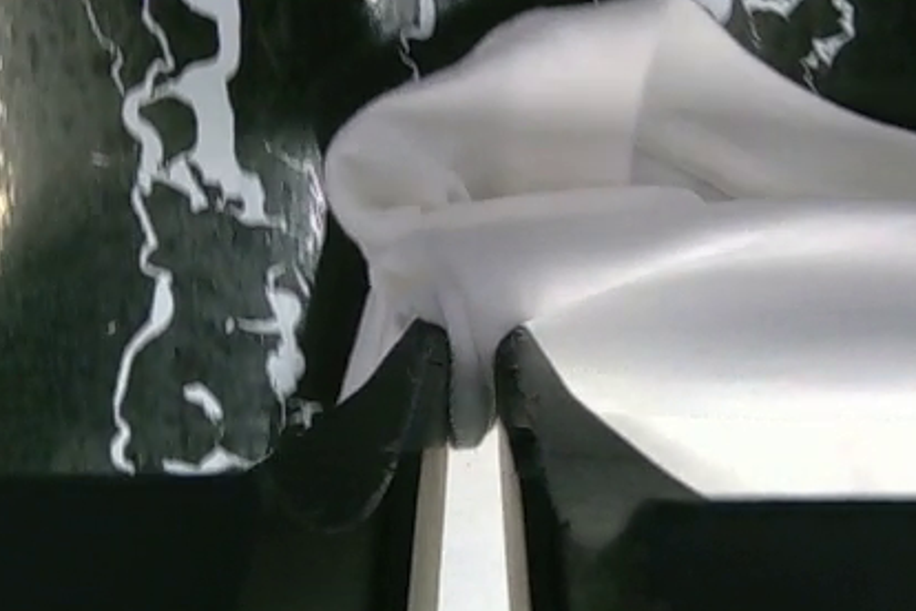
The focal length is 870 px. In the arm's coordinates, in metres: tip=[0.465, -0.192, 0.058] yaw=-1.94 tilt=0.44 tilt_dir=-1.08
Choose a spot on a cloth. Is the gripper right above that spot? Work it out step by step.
Cloth: at (804, 297)
Going straight down, the gripper lands at: (418, 216)
Offset right in the picture ≈ 0.061 m
Offset up in the picture ≈ 0.001 m
Picture right, in the arm's axes = (cos(yaw), sin(yaw)) = (cos(-1.94), sin(-1.94)) = (-0.361, -0.933)
Picture up, in the arm's axes = (-sin(yaw), cos(yaw)) = (0.933, -0.361)
Move = offset right × picture right + offset up × picture up = 0.061 × (-0.361, -0.933) + 0.001 × (0.933, -0.361) = (-0.021, -0.057) m
Goal = tip + move = (0.465, -0.192) + (-0.021, -0.057) = (0.444, -0.249) m
Length of the move = √((-0.021)² + (-0.057)²) = 0.061 m
Lined up (within 0.02 m)? 0.061 ≥ 0.02, so no
